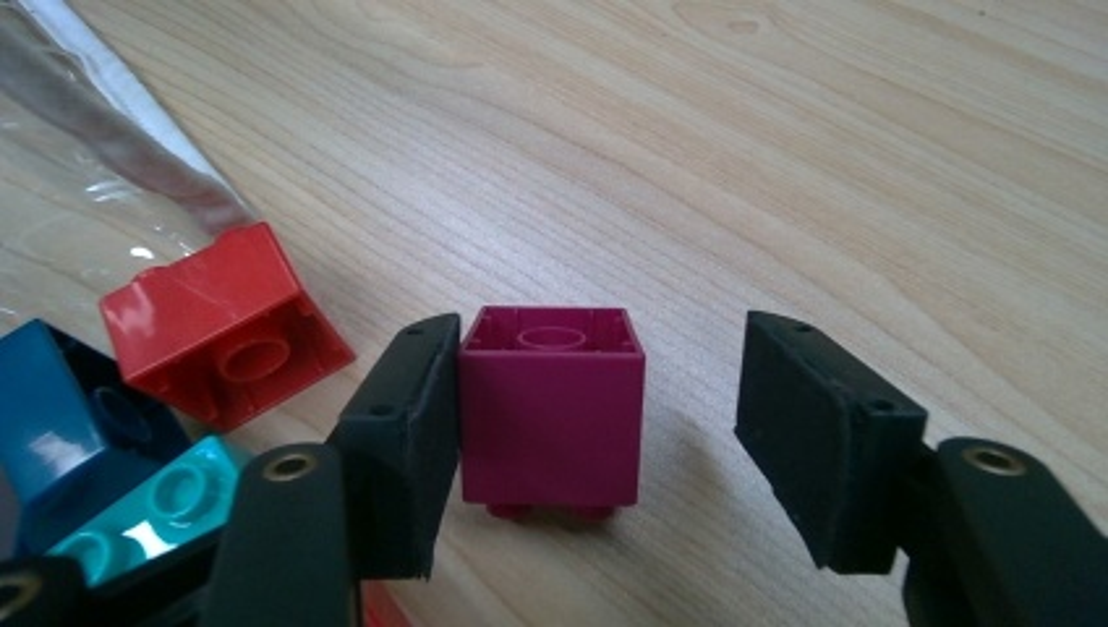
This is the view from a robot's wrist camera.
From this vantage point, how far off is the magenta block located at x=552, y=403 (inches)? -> Approximately 3.2 in.
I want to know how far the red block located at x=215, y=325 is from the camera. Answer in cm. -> Around 9.7 cm.
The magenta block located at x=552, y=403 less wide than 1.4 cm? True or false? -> false
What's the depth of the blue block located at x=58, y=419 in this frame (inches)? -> Looks like 3.5 in.
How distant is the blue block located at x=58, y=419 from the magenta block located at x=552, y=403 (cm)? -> Somewhere around 7.8 cm.
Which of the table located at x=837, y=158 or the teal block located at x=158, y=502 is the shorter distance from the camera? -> The closer one is the teal block.
